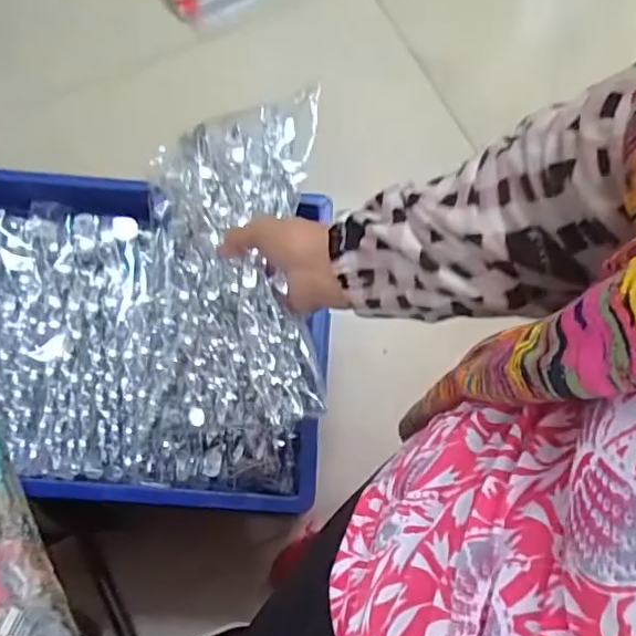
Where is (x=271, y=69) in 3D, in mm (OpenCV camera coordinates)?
(-88, -471, 1215)

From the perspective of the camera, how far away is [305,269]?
1.557ft

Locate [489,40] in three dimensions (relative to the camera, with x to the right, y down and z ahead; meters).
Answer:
(0.365, -0.588, 1.354)

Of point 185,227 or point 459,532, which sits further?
point 185,227

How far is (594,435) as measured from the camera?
0.164 m

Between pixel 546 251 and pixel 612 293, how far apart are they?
182 mm

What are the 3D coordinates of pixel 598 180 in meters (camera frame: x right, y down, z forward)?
(0.117, -0.057, 0.261)

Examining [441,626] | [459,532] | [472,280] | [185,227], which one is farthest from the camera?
[185,227]

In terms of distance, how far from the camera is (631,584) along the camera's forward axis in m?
0.137

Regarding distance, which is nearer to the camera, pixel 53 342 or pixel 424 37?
pixel 53 342

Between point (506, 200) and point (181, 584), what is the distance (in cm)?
74.8

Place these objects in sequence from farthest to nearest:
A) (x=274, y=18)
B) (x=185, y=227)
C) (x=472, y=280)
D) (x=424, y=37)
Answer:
1. (x=424, y=37)
2. (x=274, y=18)
3. (x=185, y=227)
4. (x=472, y=280)

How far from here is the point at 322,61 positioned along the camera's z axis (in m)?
1.207

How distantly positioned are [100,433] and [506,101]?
1.128 metres

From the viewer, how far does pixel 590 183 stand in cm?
26.5

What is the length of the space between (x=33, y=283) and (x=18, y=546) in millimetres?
584

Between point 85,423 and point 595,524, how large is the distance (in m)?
0.635

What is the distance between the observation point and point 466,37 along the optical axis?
132.6cm

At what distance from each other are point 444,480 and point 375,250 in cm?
18.9

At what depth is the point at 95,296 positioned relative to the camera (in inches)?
28.70

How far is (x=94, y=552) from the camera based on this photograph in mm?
762

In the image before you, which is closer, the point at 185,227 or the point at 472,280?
the point at 472,280

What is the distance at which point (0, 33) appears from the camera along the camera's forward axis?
4.278ft
